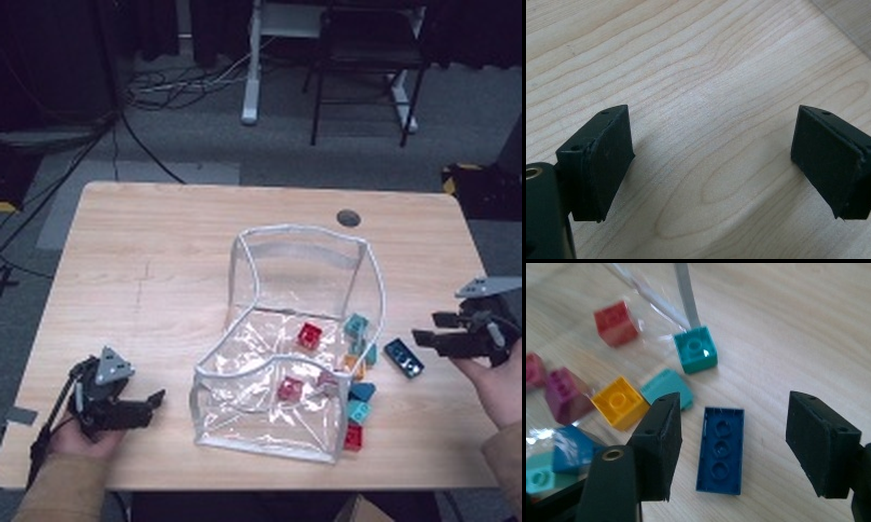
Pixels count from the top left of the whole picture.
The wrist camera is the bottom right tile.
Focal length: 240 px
Q: Which has the larger depth value, the blue brick near (719,450) or the bag near (565,334)? Reply in plain English.
A: Of the blue brick near (719,450) and the bag near (565,334), the one sitting further away is the bag.
Q: Between the blue brick near (719,450) and the bag near (565,334), how far is it? Use centimeters. Reply in plain English.
A: Taking depth into account, the bag near (565,334) and the blue brick near (719,450) are 20.4 centimeters apart.
Q: With the gripper opened to 2 centimeters, will the blue brick near (719,450) fit between the fingers?
A: no
